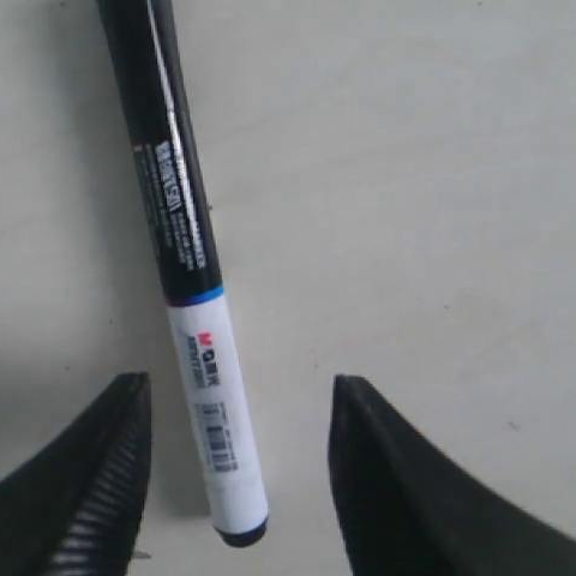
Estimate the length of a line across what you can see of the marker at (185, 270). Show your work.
True span: about 1.4 cm
Edge pixels: (159, 276), (218, 263)
Apparent span = sqrt((218 - 159)^2 + (276 - 263)^2) = 60 px
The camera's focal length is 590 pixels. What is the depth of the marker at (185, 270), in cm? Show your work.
Distance from the camera = focal length * true span / apparent span = 590 * 1.4 / 60 = 13.8 cm
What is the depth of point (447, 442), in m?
0.162
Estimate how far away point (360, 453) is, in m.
0.098
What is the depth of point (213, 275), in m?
0.136
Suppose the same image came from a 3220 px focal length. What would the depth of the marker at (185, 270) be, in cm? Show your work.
Distance from the camera = focal length * true span / apparent span = 3220 * 1.4 / 60 = 75.1 cm
